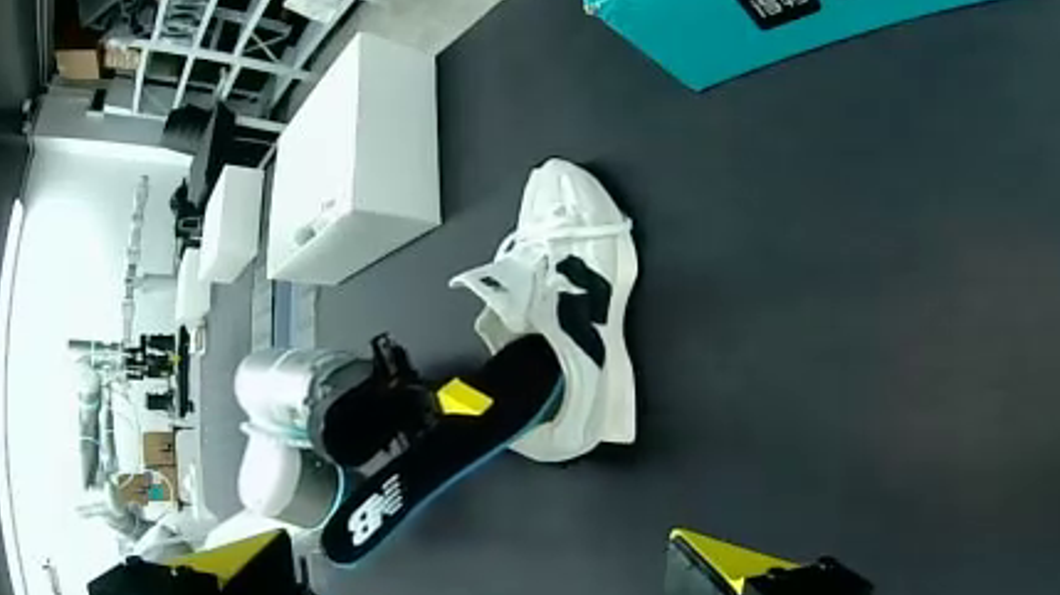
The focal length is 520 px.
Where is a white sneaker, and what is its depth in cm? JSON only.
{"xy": [557, 285], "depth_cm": 43.1}
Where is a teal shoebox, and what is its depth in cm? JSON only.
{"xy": [737, 25], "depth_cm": 30.3}
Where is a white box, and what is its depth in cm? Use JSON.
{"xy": [354, 193], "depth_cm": 62.2}
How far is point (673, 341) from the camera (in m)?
0.431
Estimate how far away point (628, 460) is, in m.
0.461
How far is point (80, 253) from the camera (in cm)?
357.8
